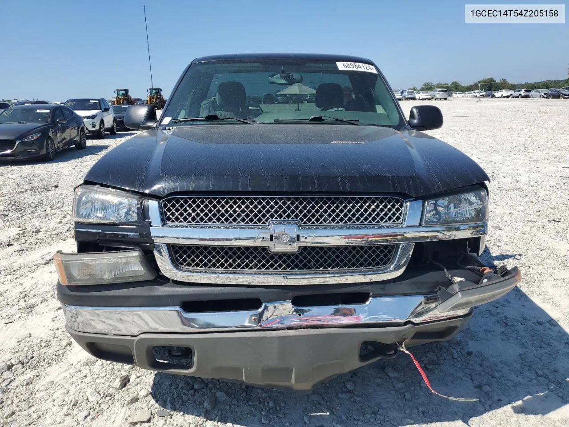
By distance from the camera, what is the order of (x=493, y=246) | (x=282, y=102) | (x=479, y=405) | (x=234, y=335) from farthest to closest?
(x=493, y=246) → (x=282, y=102) → (x=479, y=405) → (x=234, y=335)

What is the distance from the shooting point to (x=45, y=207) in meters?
6.66

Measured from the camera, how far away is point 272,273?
1918mm

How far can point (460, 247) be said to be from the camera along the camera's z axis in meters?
2.21

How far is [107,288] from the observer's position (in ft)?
6.33

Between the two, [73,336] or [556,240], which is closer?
[73,336]

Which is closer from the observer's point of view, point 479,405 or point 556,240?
point 479,405

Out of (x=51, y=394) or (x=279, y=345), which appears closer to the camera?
(x=279, y=345)

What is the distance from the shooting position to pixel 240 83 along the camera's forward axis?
11.3 ft

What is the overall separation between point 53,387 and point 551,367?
298 cm

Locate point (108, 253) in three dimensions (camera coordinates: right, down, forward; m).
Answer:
(-0.77, 0.18, 1.89)

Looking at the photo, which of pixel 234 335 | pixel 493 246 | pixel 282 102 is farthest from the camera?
pixel 493 246

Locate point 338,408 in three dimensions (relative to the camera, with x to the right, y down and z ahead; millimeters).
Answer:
(295, 1063, 2369)

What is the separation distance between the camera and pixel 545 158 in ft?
31.6

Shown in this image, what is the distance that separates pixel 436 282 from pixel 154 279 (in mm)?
1283

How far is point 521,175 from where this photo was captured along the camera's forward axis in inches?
316

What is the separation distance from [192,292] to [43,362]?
5.09ft

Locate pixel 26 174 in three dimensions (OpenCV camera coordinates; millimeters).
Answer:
(-5621, -858, 9461)

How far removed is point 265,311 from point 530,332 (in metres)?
2.22

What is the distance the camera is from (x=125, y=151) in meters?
2.41

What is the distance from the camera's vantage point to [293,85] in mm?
3502

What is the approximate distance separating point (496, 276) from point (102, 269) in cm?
177

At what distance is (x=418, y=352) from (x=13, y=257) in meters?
4.16
